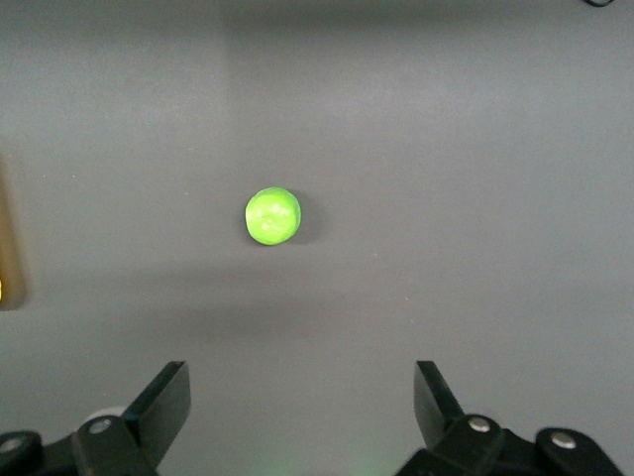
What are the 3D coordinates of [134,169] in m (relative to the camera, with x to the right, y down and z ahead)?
(-0.266, -0.101, 0.548)

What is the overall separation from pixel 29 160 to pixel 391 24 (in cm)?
54.3

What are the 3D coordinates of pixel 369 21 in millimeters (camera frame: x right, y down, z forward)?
(66, -291, 507)

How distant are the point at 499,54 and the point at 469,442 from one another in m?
0.56

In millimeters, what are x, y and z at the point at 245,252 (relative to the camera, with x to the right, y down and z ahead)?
(-111, 19, 574)

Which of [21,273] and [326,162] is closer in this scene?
[326,162]

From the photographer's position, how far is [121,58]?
516mm

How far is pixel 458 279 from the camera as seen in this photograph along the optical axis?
22.95 inches

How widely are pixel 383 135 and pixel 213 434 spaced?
556 mm

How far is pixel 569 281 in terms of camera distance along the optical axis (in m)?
0.58

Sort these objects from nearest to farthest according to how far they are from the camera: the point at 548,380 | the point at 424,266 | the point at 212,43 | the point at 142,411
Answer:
the point at 142,411
the point at 212,43
the point at 424,266
the point at 548,380

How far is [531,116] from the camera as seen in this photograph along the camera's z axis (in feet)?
1.75

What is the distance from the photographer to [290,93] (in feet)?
1.73

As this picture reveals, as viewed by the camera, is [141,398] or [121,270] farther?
[121,270]

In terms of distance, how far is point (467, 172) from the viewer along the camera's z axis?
1.800 feet

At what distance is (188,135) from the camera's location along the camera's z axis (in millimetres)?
538

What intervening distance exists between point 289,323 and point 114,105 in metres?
0.40

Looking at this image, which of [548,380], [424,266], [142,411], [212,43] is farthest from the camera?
[548,380]

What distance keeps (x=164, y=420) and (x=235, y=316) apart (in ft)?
1.57

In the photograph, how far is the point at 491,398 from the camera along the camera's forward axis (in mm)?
626

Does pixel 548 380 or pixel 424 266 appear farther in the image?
pixel 548 380

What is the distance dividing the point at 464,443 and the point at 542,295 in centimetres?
58.0

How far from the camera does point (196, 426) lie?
0.64 meters
